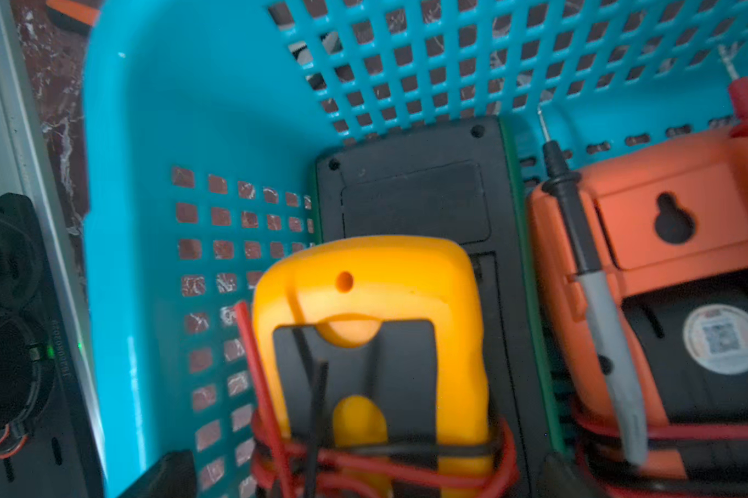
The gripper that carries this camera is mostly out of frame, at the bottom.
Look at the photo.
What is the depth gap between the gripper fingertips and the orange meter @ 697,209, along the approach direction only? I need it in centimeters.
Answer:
Along where the gripper points, the separation between its tips and the orange meter @ 697,209 is 5 centimeters.
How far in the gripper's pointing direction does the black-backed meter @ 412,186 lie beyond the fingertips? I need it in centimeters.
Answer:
The along-axis distance from the fingertips to the black-backed meter @ 412,186 works out to 8 centimeters.
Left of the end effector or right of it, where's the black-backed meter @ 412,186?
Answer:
In the photo, the black-backed meter @ 412,186 is found to the right of the gripper.
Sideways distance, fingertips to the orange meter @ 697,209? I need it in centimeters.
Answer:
In the left-right direction, the orange meter @ 697,209 is displaced from the claw by 11 centimeters right.
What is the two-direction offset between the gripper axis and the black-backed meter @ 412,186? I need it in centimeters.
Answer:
The alignment correction needed for the black-backed meter @ 412,186 in gripper coordinates is 2 centimeters right and 5 centimeters up.
